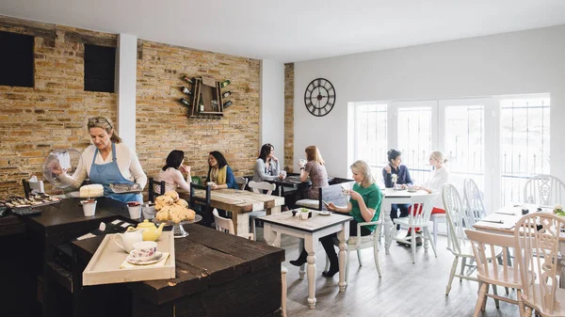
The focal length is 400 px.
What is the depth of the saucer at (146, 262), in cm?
163.6
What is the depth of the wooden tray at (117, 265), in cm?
156.0
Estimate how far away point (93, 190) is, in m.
3.051
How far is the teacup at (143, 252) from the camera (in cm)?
167.6
